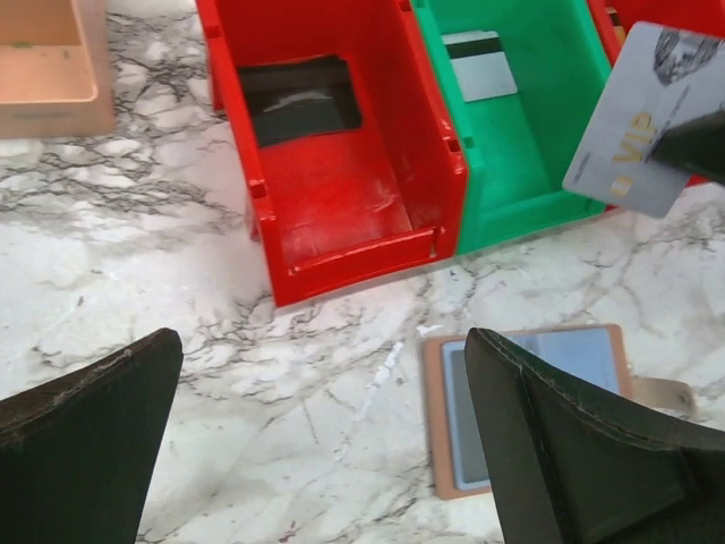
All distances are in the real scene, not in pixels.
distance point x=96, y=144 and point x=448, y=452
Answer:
My estimate is 29.9 centimeters.
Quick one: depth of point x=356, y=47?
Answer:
34.7 centimeters.
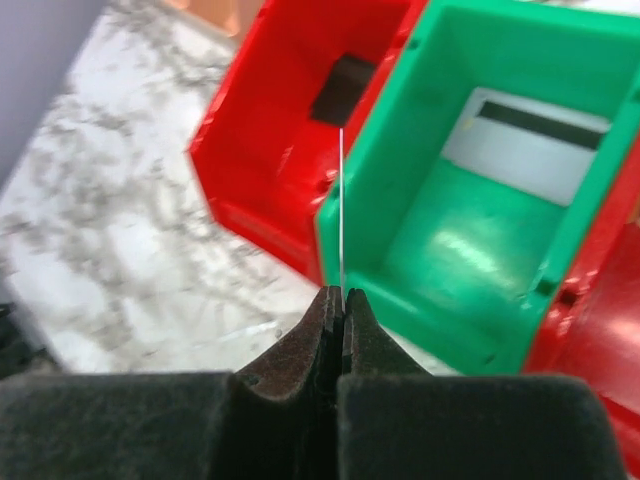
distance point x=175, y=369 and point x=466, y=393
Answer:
My estimate is 37.2 centimeters.
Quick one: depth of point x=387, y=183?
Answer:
25.1 centimeters.
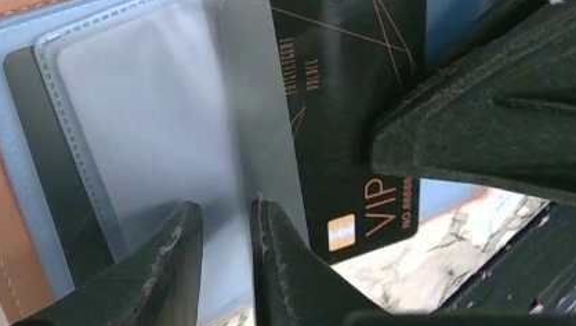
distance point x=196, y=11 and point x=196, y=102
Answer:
My estimate is 2.1 centimeters.
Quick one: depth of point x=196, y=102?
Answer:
14.1 centimeters.
